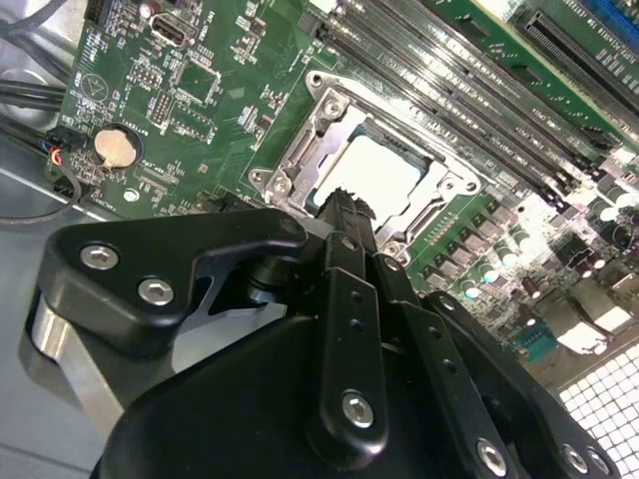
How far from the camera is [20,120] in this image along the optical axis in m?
0.208

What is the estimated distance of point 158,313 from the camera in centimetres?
6.6

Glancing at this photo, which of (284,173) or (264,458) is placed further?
(284,173)

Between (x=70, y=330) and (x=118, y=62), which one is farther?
(x=118, y=62)

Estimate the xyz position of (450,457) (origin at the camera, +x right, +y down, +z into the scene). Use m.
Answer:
(0.022, 0.036, 0.064)

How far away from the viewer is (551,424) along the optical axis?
0.273ft

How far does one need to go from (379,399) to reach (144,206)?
0.187 m

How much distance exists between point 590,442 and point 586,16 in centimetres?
16.3

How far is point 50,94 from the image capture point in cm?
19.5

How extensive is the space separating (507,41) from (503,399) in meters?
0.121

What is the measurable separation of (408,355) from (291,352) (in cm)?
2.8

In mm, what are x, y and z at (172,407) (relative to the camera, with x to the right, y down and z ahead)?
(-21, 24, 56)

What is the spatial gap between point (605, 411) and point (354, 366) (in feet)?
0.686

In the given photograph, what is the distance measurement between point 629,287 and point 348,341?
0.216 m

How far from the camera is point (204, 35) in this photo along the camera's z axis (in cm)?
16.9

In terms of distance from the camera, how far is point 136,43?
17.2 cm

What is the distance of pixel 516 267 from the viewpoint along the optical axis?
0.229 m

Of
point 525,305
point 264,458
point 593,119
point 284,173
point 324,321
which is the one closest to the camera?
point 264,458

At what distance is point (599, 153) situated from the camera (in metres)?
0.185

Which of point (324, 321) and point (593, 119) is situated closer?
point (324, 321)

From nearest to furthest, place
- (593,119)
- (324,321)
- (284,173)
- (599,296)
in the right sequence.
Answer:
(324,321) < (593,119) < (284,173) < (599,296)

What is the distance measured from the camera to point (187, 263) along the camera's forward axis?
80 mm

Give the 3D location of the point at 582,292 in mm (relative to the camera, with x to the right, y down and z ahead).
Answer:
(153, 32, 226)
